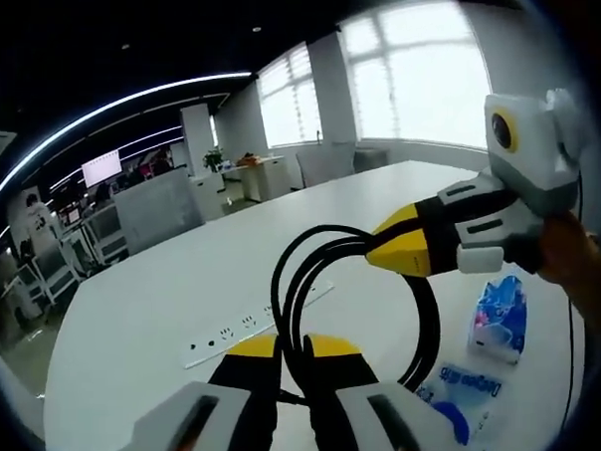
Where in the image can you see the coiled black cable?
(356, 283)

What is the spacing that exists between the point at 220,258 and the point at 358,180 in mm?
799

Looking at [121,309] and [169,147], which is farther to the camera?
[169,147]

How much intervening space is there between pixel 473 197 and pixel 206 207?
3006mm

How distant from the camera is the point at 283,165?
10.692 ft

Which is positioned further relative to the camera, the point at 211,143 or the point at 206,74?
the point at 211,143

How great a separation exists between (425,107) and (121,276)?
2591 mm

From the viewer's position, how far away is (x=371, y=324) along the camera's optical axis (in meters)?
0.273

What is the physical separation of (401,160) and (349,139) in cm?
80.2

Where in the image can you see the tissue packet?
[499, 321]

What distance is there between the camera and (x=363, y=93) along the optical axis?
2.154m

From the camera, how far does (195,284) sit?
1.388ft

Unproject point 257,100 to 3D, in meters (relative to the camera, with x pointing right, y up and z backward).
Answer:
(-0.951, 2.830, -4.062)

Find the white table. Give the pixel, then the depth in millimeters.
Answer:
(162,292), 403 millimeters

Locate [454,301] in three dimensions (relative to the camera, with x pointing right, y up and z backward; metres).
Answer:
(0.259, -0.122, -0.266)

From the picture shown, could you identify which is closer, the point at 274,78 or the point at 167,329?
the point at 167,329

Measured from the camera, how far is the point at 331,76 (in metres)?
2.352

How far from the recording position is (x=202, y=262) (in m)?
0.511

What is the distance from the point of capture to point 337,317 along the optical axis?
298mm

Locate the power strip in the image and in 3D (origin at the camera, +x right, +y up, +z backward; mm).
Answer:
[244,328], at (-89, -162, -298)

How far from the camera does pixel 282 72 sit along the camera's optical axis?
315.6 centimetres
